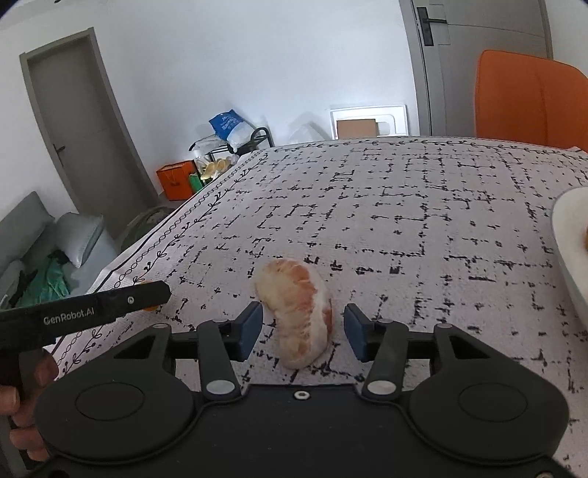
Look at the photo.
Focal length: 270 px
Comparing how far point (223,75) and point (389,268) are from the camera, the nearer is point (389,268).
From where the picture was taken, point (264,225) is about 27 cm away.
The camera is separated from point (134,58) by 167 cm.
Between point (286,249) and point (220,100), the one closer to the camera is point (286,249).
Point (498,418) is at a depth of 4 cm.
